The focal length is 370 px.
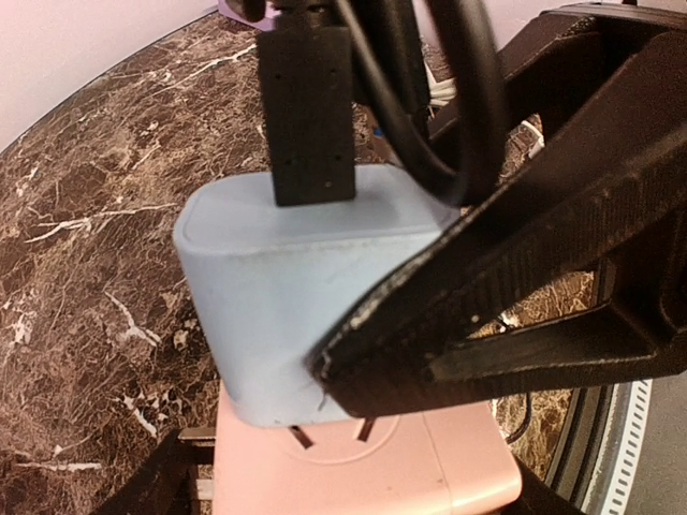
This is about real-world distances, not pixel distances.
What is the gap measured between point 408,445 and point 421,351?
0.027m

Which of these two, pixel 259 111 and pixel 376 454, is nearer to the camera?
pixel 376 454

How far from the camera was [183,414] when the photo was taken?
24.0 cm

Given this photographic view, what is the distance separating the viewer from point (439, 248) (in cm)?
4.7

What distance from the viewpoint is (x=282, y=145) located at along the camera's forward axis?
0.048 metres

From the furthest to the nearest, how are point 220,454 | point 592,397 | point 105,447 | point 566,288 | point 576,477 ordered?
point 566,288, point 592,397, point 576,477, point 105,447, point 220,454

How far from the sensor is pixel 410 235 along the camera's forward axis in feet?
0.153

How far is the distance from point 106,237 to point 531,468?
43.4 cm

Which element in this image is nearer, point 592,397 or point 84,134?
point 592,397

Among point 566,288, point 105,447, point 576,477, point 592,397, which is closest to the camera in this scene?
point 105,447

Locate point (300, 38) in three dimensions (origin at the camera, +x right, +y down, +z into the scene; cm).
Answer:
(-0.4, -2.8, 4.2)

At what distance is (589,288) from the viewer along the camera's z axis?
0.354m

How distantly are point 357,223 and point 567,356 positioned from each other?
0.043 m

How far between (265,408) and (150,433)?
23.1cm

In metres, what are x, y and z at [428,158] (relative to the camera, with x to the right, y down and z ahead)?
(0.013, -0.014, 0.047)

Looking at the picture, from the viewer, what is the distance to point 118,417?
9.00 inches

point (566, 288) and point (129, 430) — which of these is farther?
point (566, 288)

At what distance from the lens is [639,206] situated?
33mm

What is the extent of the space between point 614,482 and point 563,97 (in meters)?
0.386

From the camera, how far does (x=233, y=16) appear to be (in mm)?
516

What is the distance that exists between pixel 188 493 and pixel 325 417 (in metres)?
0.047

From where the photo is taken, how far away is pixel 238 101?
41.0 centimetres

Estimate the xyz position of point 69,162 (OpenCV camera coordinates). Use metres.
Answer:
(-0.300, -0.109, 0.332)
